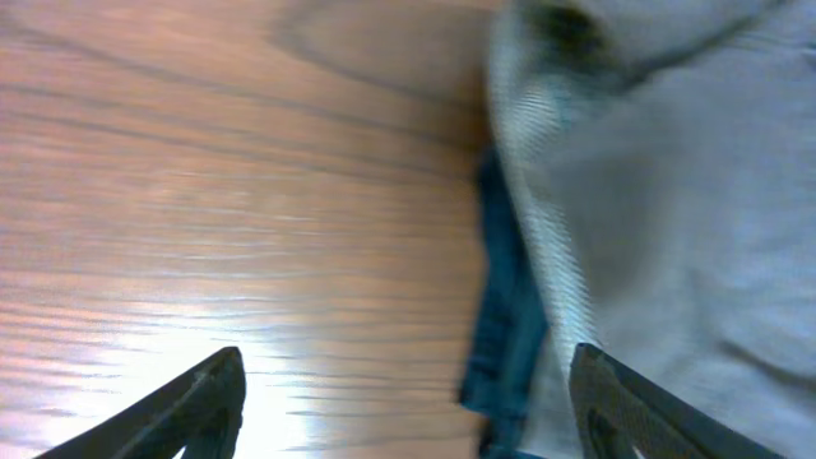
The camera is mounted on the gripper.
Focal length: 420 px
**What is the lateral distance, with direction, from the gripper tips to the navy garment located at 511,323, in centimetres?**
5 to the right

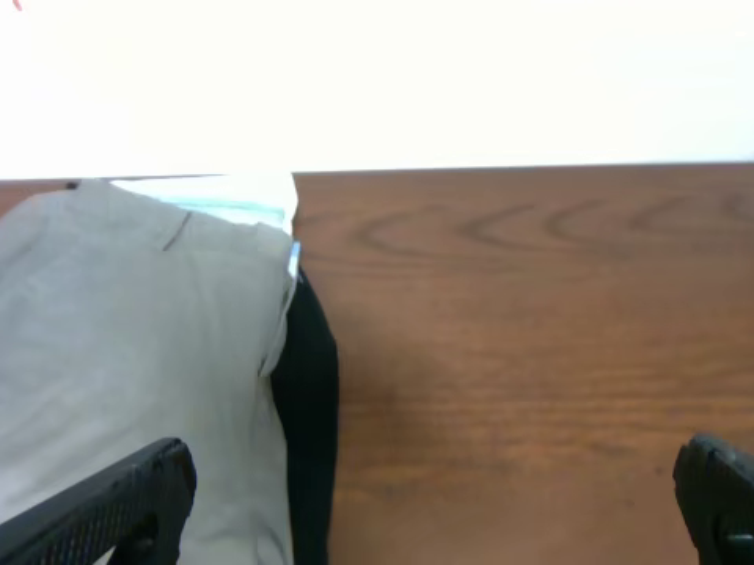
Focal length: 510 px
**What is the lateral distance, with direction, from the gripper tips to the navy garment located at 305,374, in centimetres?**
10 to the left

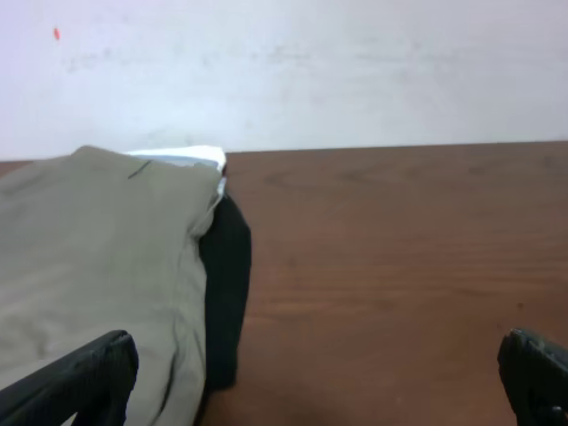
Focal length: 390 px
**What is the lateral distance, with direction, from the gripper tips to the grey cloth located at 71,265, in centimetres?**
21 to the left

